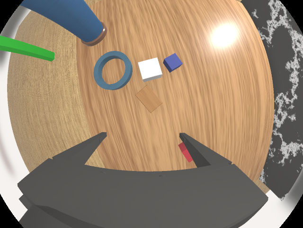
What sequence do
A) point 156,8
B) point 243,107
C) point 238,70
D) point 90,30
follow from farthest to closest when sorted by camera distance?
1. point 243,107
2. point 238,70
3. point 156,8
4. point 90,30

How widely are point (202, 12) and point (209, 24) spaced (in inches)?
2.35

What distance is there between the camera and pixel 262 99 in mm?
266

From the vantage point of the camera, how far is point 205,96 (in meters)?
0.270

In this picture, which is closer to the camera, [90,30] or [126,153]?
[90,30]

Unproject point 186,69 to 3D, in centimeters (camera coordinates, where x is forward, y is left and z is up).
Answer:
(25.9, -9.5, 11.9)

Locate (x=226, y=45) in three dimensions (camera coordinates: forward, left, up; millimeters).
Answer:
(240, -247, 227)

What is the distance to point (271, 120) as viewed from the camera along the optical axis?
0.917 ft

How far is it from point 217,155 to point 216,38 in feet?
1.183

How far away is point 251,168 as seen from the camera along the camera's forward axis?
12.66 inches

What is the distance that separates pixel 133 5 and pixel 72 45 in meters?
1.302

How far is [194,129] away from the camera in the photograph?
0.938ft

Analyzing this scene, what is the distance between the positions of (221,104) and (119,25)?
15.43 inches

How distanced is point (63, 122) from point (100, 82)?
4.466ft

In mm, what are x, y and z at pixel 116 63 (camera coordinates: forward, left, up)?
(257, 96, 138)

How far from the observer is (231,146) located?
11.68 inches

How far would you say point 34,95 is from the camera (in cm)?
101.4

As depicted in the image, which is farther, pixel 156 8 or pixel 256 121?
pixel 256 121

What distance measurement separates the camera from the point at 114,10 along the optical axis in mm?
223

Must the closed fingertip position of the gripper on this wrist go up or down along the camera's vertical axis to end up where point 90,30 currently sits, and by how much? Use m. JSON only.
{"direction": "up", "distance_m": 0.242}

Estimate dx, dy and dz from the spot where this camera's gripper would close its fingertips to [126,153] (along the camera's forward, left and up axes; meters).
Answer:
(0.157, 0.063, -0.092)

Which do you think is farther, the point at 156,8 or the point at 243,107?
the point at 243,107

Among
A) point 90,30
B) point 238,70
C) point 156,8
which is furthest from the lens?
point 238,70

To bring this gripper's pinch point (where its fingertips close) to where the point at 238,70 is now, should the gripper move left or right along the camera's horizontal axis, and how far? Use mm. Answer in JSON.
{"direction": "right", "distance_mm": 305}

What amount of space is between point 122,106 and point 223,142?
1.117 ft

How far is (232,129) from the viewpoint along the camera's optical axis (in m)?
0.286

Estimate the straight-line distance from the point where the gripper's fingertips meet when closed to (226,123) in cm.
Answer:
29.2
